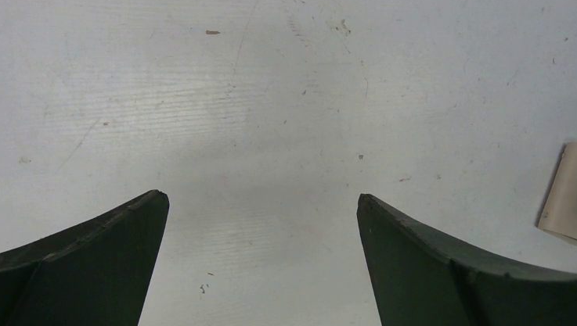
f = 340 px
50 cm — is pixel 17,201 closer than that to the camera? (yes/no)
Yes.

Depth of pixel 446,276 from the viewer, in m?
About 0.074 m.

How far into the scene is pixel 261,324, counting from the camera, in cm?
About 33.7 cm.

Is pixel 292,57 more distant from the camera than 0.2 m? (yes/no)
Yes.

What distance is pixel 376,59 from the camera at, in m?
About 0.342 m.

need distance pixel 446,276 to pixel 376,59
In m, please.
About 0.302 m.

